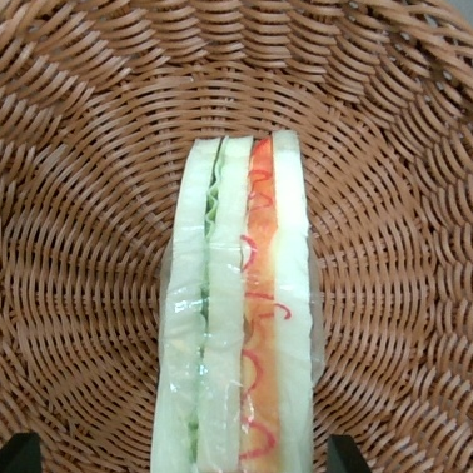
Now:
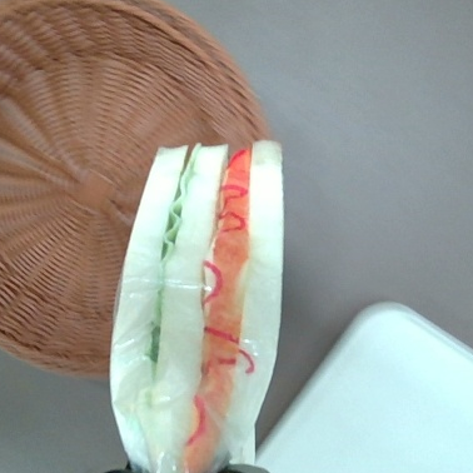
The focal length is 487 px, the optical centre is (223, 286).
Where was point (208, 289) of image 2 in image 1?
moved
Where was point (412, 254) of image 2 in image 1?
out of view
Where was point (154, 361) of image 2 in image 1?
moved
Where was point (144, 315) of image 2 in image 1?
moved
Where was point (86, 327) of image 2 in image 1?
out of view
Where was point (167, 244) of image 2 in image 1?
moved
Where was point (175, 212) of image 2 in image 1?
moved
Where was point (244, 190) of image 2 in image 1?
moved
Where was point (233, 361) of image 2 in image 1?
moved
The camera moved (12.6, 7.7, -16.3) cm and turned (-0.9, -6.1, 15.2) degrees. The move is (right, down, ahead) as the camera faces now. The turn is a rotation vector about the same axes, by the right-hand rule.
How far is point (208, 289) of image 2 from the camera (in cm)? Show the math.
In image 1: it moved, so can't triangulate
Depth by eye: about 14.4 cm
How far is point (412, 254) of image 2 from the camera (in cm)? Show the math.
In image 1: out of view, so can't triangulate
Depth by eye: about 40.6 cm
